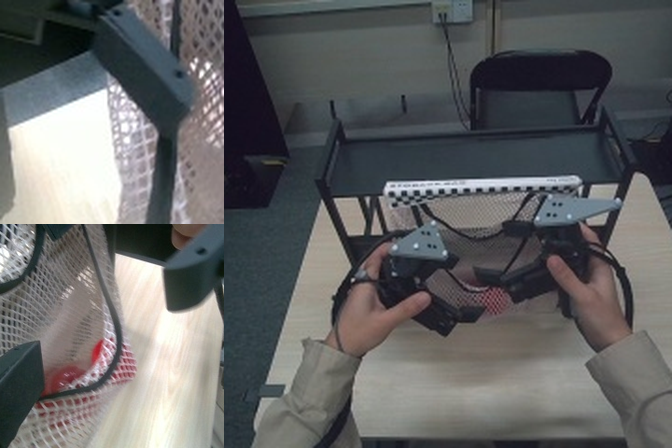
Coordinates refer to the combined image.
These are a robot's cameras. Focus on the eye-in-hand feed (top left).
Prompt: please estimate depth for the surface at (37,220)
Options: 27.1 cm | 44.3 cm | 10.2 cm | 16.6 cm
Response: 44.3 cm

Prompt: Has the surface at (43,166) got more than 70 cm of space between it and the camera?
Options: Yes | No
Response: No

Prompt: Can you tell how far the surface at (126,88) is from the camera?
Options: 31.9 cm | 16.0 cm
Response: 16.0 cm

Prompt: Need depth of the surface at (9,28) from the camera.
Options: 12.5 cm | 18.0 cm
Response: 18.0 cm

Prompt: What's the camera depth reading for the surface at (46,59)?
Options: 153.0 cm | 106.3 cm
Response: 153.0 cm

Prompt: Along the optical axis, what's the offset from the surface at (173,88) to the surface at (160,198)?
Options: 2.9 cm | 17.7 cm | 9.6 cm | 5.3 cm
Response: 2.9 cm

Prompt: How far is the surface at (160,198) away from the surface at (37,220)?
Options: 63.1 cm | 13.3 cm | 28.9 cm
Response: 28.9 cm

